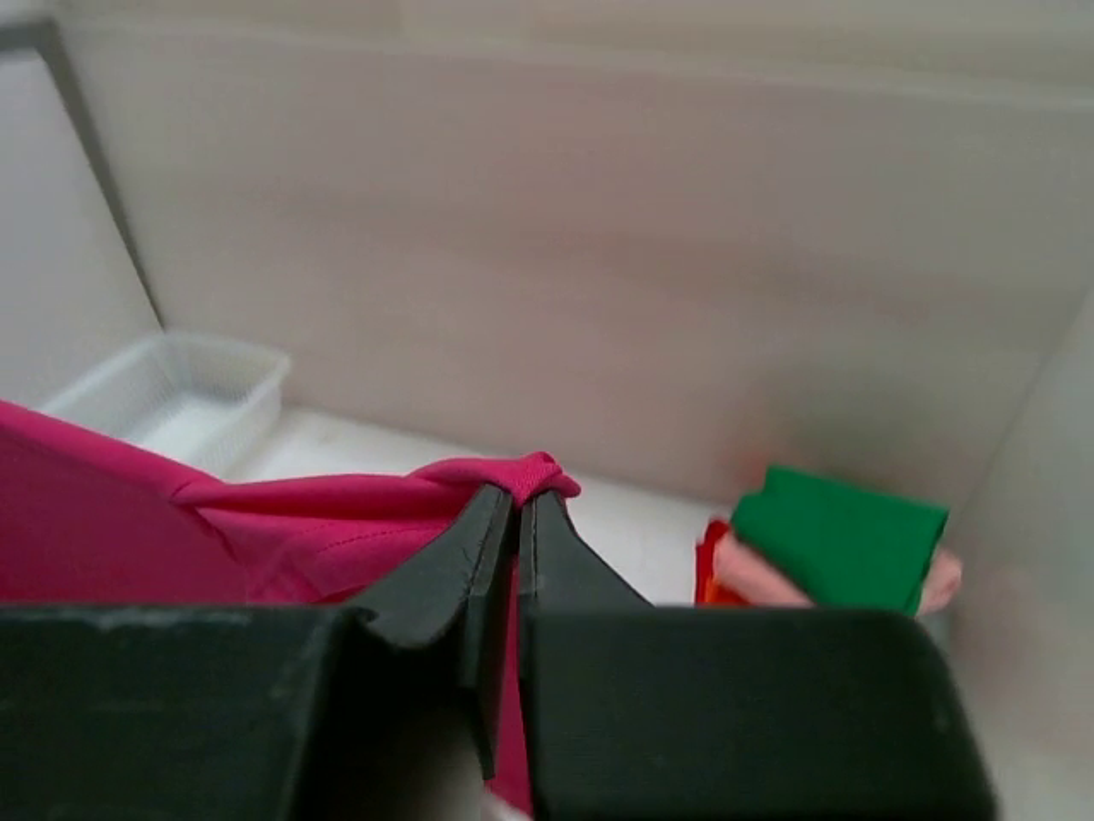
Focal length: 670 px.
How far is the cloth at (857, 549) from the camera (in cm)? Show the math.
Physical size ≈ 20.3 cm
Edge pixels: (732, 517), (927, 567)
Size in pixels = √((927 − 732)² + (567 − 517)²) = 201 px
Depth = focal length × physical size ÷ size in pixels = 670 × 20.3 ÷ 201 = 67.7 cm
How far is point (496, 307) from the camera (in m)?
0.828
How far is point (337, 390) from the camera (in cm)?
100.2
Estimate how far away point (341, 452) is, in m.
1.011
